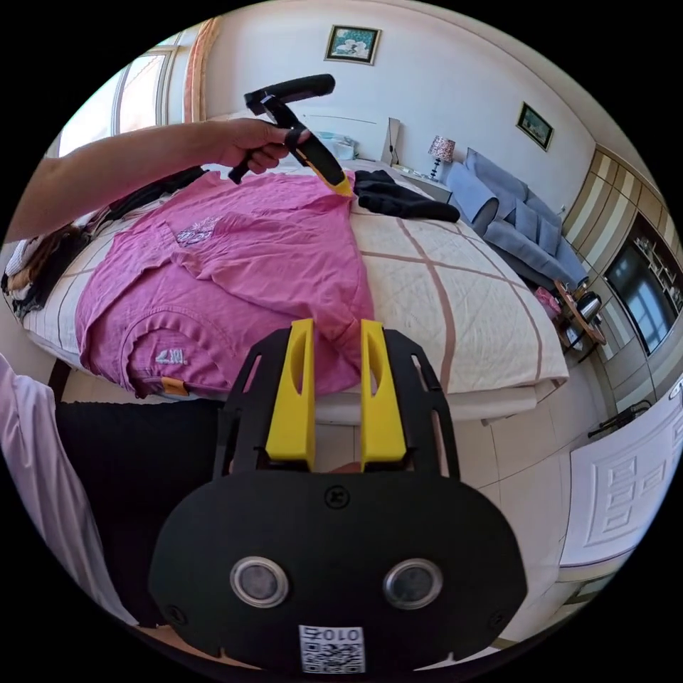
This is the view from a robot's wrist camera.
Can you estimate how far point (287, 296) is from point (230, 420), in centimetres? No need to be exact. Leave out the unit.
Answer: 15
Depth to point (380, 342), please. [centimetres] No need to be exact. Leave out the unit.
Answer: 10
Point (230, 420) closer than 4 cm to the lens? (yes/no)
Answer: no
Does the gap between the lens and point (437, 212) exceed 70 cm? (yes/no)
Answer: no
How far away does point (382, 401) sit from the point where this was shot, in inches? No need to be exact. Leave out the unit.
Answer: 3
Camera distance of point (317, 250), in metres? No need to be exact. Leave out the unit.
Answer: 0.24
